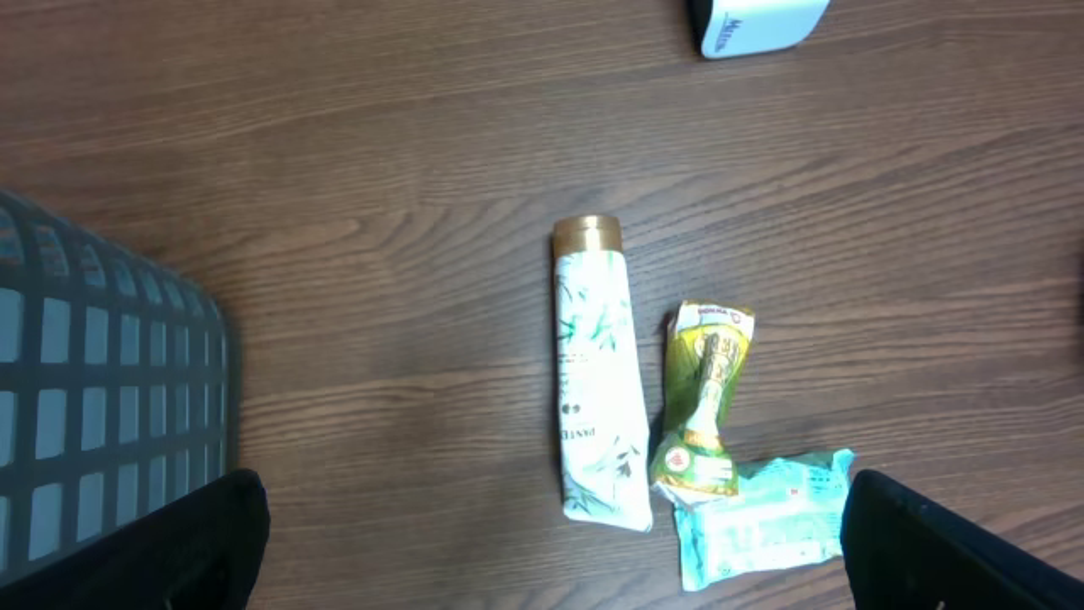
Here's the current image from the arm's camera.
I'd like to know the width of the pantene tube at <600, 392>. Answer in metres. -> Just about 0.052 m.
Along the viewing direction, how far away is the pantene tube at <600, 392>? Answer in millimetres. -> I'd say 361 mm.
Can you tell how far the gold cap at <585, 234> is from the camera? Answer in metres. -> It's 0.376 m away.
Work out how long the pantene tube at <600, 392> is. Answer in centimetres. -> It's about 20.4 cm long.
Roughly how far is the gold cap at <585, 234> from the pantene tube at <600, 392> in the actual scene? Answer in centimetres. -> It comes to 10.6 cm.
